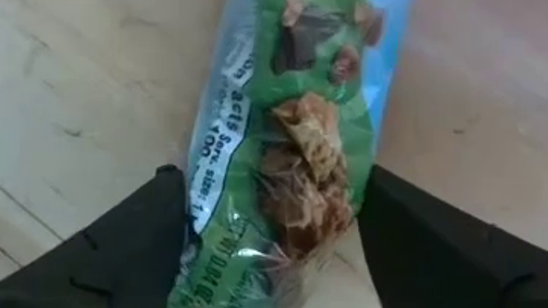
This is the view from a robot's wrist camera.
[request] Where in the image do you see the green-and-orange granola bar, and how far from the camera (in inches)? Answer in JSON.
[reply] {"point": [305, 111], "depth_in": 3.4}
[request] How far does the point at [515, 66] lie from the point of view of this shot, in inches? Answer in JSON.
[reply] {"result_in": 4.2}
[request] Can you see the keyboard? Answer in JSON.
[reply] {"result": false}
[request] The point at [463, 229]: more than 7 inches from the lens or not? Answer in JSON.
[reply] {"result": false}
